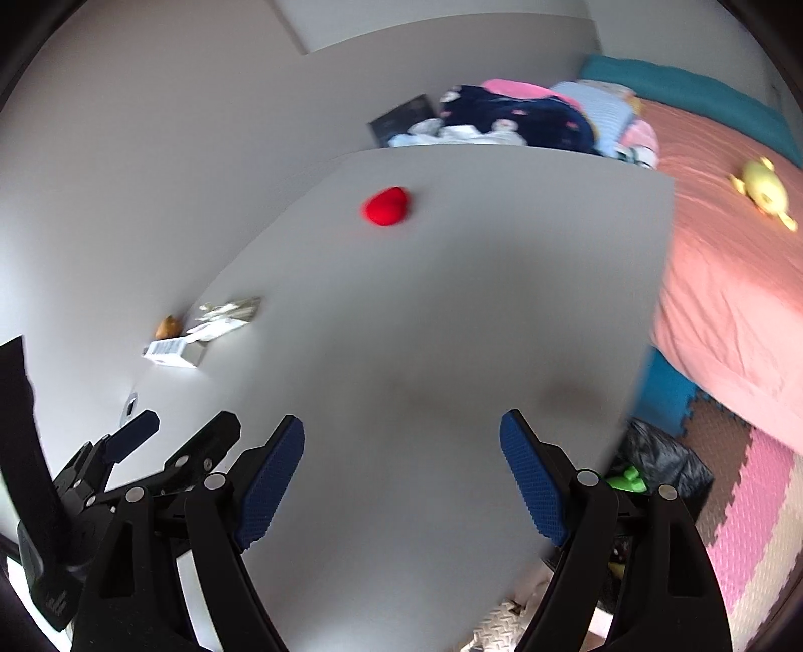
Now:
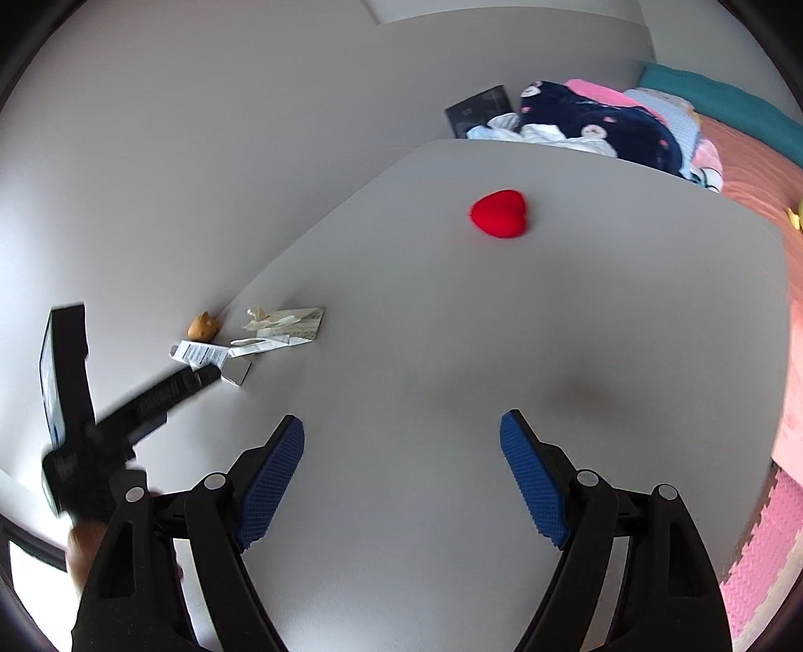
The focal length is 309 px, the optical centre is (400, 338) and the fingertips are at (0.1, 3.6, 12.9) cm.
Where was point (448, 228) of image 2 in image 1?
[345, 225]
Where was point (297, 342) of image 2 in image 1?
[237, 324]
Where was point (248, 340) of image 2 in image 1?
[199, 326]
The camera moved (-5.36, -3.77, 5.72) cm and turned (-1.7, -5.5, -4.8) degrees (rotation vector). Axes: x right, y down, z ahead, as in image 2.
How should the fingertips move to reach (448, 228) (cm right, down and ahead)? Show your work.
Match in image 1: (345, 225)
Lens distortion: too large to triangulate
Estimated depth ≈ 25.5 cm
Right of the camera ≈ 4.2 cm
Down from the camera ≈ -9.6 cm
From the fingertips = (right, down, depth) - fingertips = (4.2, -9.6, 25.5) - (0.1, 3.6, 12.9) = (4.1, -13.2, 12.6) cm
Would closing now pinch that exact spot? no
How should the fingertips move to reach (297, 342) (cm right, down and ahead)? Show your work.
Match in image 1: (237, 324)
Lens distortion: too large to triangulate
Estimated depth ≈ 23.9 cm
Right of the camera ≈ -8.3 cm
Down from the camera ≈ 0.3 cm
From the fingertips = (right, down, depth) - fingertips = (-8.3, 0.3, 23.9) - (0.1, 3.6, 12.9) = (-8.4, -3.3, 11.0) cm
Would closing now pinch that exact spot? no
